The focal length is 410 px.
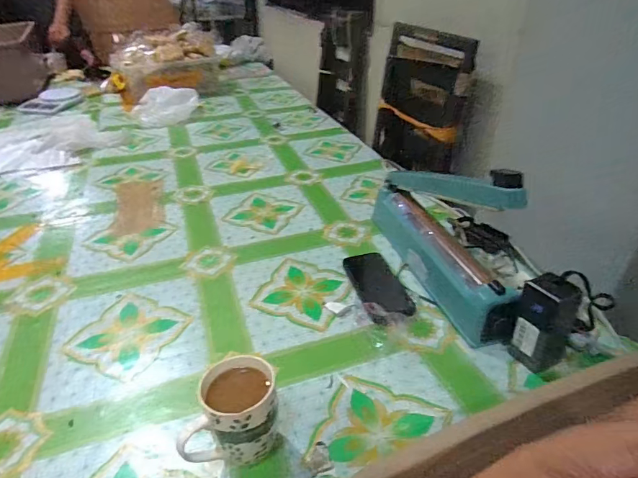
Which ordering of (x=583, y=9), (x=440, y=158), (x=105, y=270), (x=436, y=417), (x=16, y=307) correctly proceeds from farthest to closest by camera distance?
(x=440, y=158), (x=105, y=270), (x=16, y=307), (x=583, y=9), (x=436, y=417)

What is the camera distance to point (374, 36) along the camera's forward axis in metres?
1.325

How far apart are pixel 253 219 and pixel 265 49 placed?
171.6 centimetres

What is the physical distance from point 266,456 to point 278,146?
99.1cm

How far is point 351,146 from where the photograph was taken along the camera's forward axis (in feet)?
4.245

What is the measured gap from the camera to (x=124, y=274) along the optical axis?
2.556ft

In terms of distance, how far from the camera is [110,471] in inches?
18.34

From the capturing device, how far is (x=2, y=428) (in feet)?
1.693

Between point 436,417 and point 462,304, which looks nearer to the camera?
point 436,417

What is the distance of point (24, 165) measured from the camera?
45.51 inches

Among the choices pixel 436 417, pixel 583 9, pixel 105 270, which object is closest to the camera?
pixel 436 417

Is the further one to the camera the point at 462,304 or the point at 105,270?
the point at 105,270

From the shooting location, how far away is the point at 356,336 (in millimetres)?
626

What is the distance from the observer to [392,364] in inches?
22.88

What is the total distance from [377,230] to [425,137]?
14.10 inches

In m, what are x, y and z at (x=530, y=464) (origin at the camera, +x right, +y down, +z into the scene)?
(0.135, 0.144, 0.264)

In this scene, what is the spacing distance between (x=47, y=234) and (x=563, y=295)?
976 millimetres

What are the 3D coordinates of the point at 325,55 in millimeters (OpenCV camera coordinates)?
(27, -735, 1654)

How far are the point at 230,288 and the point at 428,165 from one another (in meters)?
0.647

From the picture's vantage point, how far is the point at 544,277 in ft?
1.804

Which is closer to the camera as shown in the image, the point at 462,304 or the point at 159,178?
the point at 462,304

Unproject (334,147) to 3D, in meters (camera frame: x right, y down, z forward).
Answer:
(0.049, -0.287, 1.300)

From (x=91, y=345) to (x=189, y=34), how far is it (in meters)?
1.491
